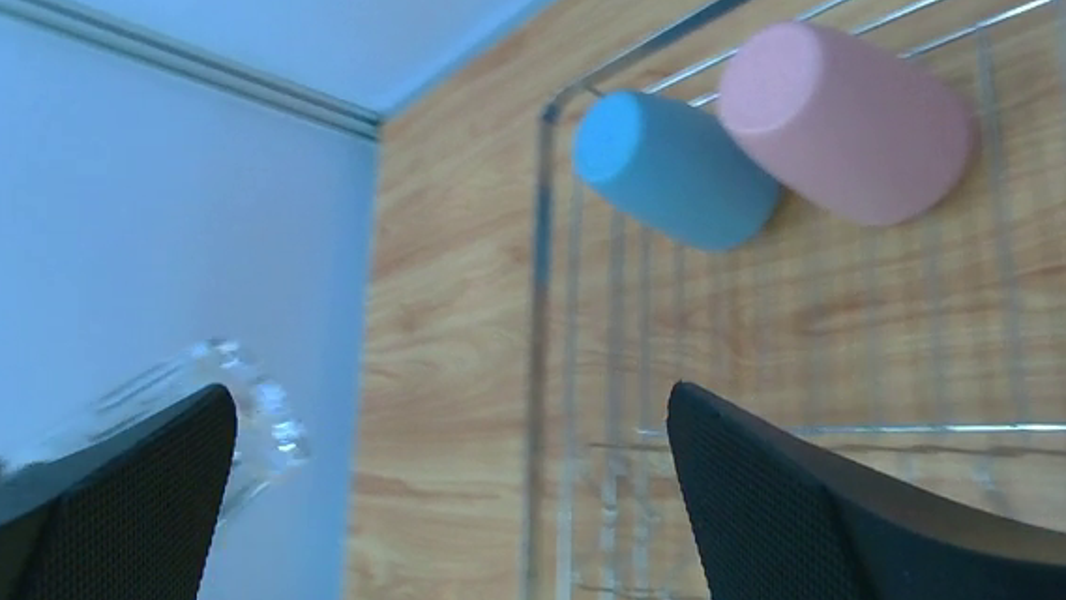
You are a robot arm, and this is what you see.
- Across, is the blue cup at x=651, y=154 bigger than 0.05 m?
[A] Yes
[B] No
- A
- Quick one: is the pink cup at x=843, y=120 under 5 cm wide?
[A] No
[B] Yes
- A
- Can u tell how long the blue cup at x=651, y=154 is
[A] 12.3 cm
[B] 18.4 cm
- A
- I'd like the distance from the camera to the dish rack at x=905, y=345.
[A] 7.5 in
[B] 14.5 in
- B
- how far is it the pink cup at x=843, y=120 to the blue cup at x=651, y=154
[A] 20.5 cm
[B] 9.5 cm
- B
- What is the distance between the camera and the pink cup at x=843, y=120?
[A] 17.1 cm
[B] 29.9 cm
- B
